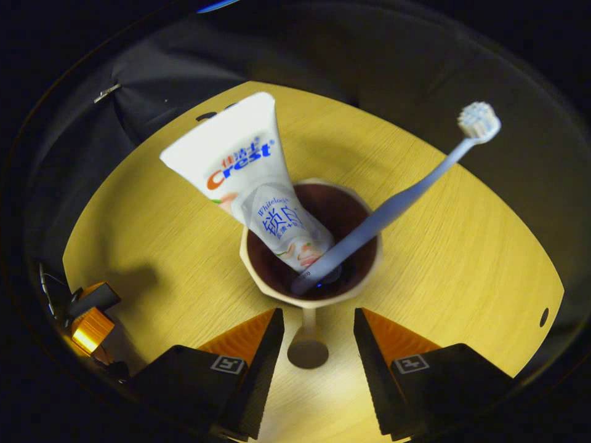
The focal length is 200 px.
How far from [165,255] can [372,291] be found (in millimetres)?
239

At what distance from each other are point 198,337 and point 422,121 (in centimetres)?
43.0

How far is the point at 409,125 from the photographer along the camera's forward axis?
0.787 ft

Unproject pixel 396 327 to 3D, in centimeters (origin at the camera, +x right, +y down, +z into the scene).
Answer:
(6.3, 7.7, 9.7)

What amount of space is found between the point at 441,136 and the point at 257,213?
0.296 meters

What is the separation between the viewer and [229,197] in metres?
0.077

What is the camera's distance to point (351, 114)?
0.273 m

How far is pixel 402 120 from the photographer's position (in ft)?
0.790

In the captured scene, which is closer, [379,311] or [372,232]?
[372,232]

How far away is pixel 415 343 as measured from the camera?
0.240 feet

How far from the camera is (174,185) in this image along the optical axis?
0.243 m

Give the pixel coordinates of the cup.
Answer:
(314, 293)

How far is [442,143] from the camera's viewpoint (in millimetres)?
218

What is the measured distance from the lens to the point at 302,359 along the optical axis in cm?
8.6

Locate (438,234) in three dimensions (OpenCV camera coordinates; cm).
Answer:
(16.3, 1.6, 18.4)

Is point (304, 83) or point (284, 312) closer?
point (284, 312)

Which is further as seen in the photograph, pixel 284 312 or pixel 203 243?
pixel 203 243

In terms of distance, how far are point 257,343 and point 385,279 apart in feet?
0.453
